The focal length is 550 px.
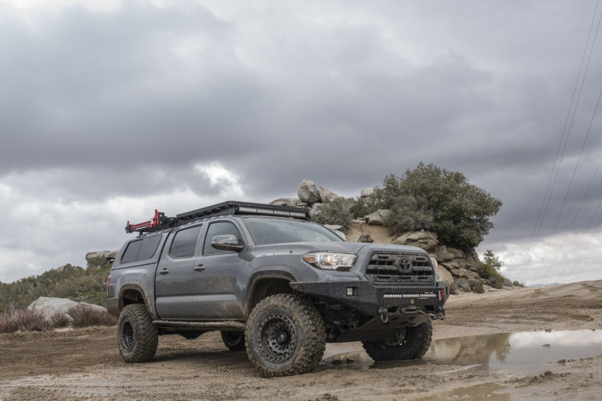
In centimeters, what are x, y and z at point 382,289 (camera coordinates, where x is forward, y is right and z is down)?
(593, 88, 97)

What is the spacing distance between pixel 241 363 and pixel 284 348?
1.91 m

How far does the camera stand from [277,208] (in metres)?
8.25

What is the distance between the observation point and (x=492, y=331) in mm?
10397

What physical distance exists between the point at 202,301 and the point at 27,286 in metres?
30.8

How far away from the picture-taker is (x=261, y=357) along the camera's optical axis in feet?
20.2

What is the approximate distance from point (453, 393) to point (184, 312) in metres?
4.27

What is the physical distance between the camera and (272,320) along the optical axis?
20.4 ft

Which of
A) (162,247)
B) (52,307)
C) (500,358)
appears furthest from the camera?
(52,307)

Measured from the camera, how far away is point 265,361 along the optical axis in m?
6.13

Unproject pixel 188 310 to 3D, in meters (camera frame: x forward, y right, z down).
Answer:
(7.61, -1.59, 1.56)

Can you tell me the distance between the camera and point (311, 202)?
42696 millimetres

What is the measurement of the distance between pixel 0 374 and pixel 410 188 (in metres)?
31.8

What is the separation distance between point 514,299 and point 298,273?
16202mm

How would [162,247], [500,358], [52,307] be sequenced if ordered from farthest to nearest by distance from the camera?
1. [52,307]
2. [162,247]
3. [500,358]

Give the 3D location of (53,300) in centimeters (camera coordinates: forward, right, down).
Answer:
(1984, -909, 369)

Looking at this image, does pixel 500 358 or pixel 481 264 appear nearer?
pixel 500 358

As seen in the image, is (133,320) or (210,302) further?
(133,320)

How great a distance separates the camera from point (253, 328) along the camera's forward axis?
627 cm

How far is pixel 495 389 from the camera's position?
15.4 feet

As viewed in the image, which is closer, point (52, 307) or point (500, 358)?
point (500, 358)

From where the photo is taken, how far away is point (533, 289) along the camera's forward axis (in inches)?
854

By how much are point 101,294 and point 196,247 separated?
19698mm
